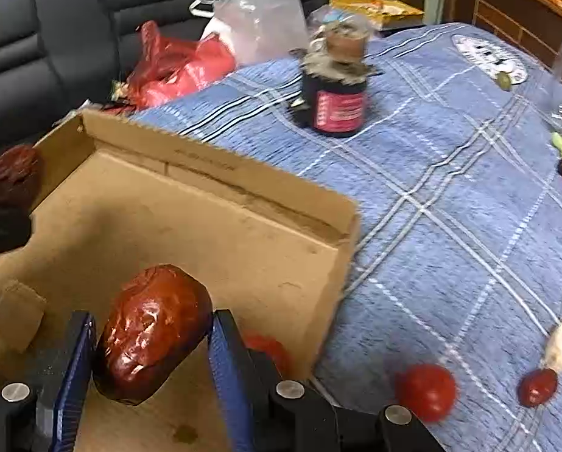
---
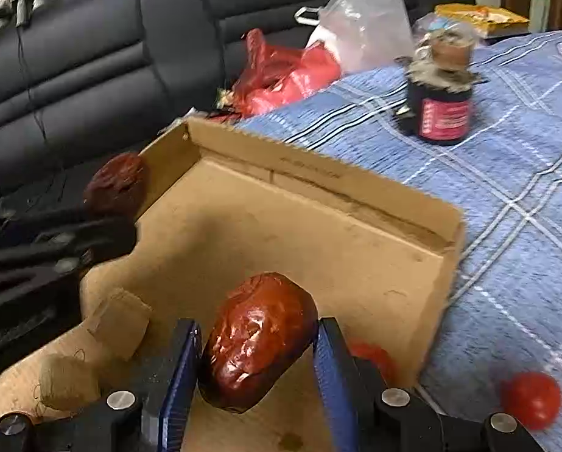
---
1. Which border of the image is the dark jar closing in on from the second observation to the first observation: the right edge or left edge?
left edge
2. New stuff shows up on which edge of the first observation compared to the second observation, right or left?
right
